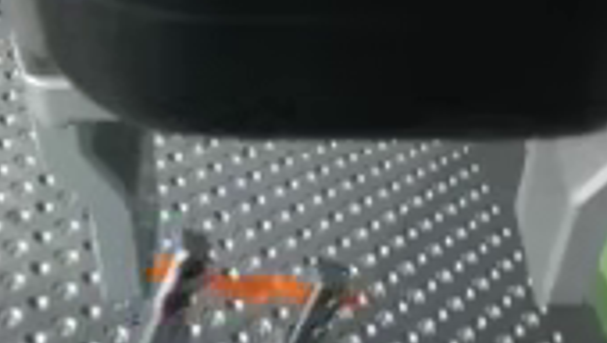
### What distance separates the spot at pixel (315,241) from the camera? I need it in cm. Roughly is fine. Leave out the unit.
50

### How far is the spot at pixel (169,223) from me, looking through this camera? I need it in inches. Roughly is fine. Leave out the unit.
18

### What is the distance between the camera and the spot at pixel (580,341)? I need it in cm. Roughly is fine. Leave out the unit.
51

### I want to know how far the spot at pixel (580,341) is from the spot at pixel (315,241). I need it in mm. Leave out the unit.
134

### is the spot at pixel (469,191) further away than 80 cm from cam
No

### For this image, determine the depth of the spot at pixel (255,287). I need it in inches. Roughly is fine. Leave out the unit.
7

